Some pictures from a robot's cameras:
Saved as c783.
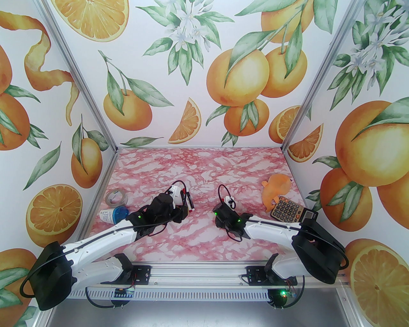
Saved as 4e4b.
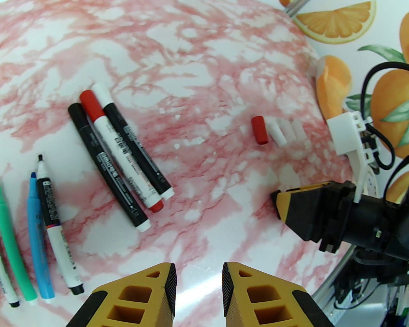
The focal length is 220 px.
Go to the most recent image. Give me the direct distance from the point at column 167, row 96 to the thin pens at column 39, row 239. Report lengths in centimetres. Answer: ~21.1 centimeters.
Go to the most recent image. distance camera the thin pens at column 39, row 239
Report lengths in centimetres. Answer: ~13.9 centimeters.
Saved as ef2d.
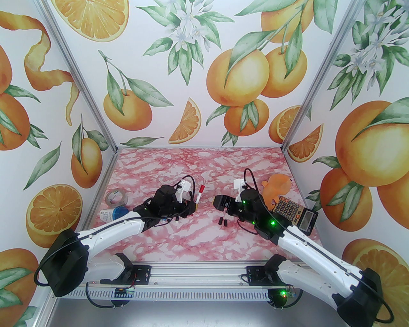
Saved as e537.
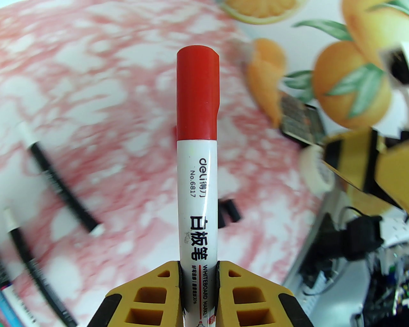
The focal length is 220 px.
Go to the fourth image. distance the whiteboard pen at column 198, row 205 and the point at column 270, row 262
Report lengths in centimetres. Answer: ~28.5 centimeters.
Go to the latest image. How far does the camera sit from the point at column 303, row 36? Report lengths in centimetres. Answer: ~49.2 centimeters.
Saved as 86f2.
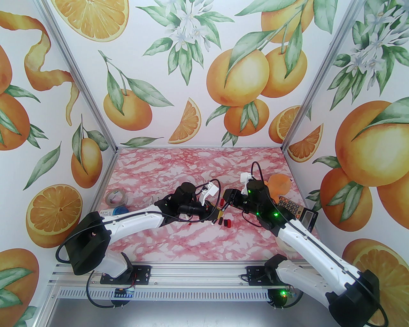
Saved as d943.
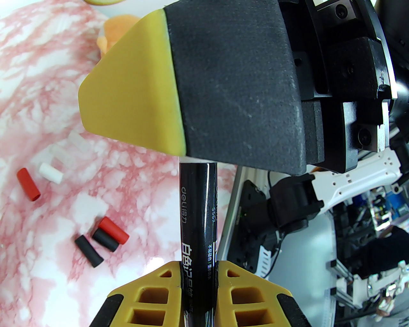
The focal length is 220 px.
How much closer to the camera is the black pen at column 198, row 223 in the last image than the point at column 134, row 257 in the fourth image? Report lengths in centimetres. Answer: 12.6 centimeters.
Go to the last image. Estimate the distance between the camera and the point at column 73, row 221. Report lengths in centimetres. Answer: ~21.2 centimeters.
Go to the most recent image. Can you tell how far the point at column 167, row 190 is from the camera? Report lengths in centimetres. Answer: ~32.4 centimeters.
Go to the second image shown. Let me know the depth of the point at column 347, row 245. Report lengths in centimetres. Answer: ~33.3 centimeters.
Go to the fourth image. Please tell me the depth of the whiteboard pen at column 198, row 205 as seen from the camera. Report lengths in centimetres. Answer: ~7.7 centimeters.
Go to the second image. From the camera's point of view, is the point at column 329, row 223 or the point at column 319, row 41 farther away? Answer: The point at column 319, row 41.
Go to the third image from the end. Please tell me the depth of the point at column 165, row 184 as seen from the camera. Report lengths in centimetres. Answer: ~25.0 centimeters.
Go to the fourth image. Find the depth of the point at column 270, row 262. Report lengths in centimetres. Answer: ~29.9 centimeters.
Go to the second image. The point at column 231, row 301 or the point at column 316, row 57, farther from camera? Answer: The point at column 316, row 57.
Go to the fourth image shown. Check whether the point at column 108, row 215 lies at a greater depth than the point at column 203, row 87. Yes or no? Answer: Yes.
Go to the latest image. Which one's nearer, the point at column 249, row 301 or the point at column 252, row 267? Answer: The point at column 249, row 301.
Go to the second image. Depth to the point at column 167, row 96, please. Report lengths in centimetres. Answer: ~24.9 centimeters.
